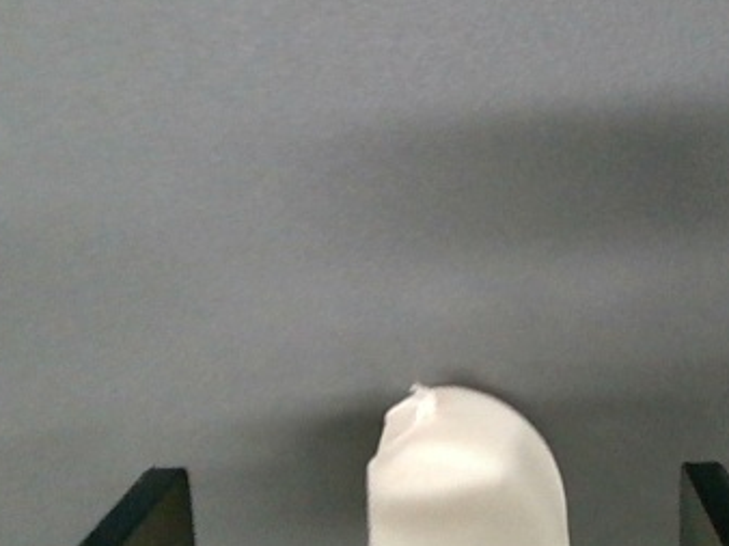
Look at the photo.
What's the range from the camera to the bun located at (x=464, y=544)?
Approx. 18.0 cm
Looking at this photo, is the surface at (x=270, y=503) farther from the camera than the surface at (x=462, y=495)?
Yes
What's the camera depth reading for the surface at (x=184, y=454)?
Approx. 21.4 cm
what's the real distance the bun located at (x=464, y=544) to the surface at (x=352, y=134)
Approx. 9.1 cm
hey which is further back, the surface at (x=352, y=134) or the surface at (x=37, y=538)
The surface at (x=37, y=538)
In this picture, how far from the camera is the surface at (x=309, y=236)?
Approx. 19.1 cm
